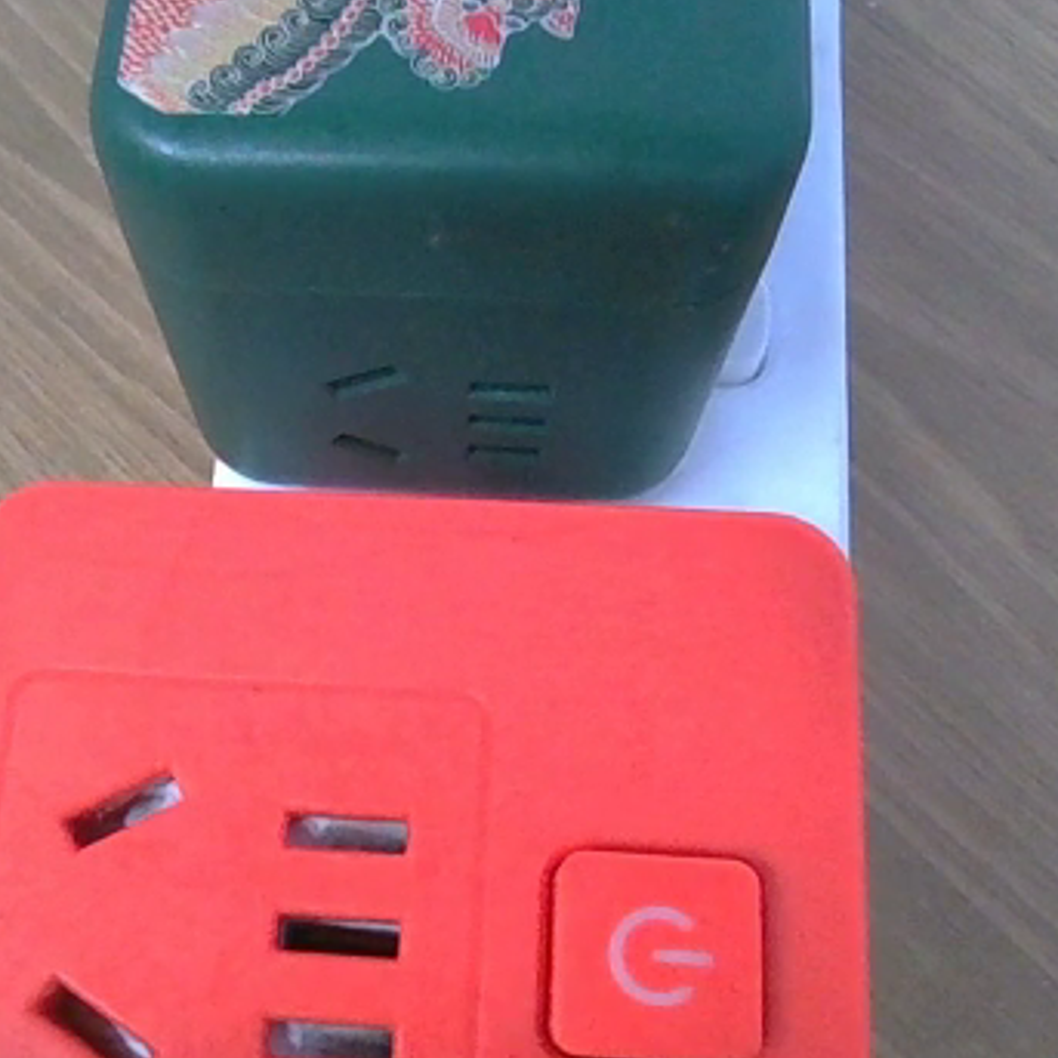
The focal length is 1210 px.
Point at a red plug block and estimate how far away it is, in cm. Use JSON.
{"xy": [384, 1050], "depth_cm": 7.0}
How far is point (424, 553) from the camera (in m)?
0.08
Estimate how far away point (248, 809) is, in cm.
7.3
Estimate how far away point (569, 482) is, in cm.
13.2
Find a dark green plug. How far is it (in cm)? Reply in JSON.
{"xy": [451, 205], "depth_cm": 8.9}
